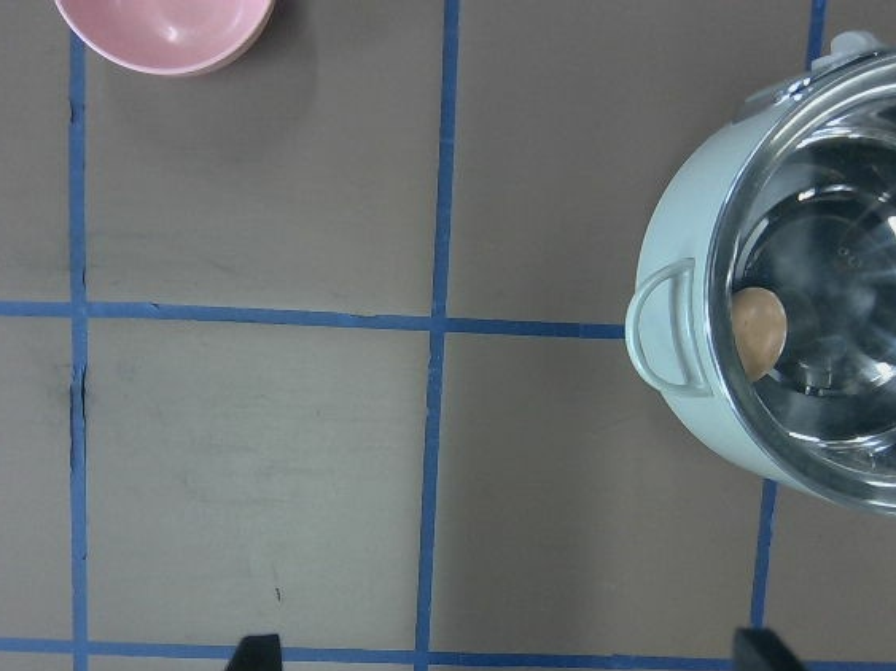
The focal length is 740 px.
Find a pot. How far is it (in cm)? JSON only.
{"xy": [812, 205], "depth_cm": 46.1}
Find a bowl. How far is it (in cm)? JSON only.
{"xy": [172, 38], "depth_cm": 46.8}
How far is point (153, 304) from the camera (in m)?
0.495
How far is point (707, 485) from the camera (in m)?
0.520
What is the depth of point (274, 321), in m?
0.498
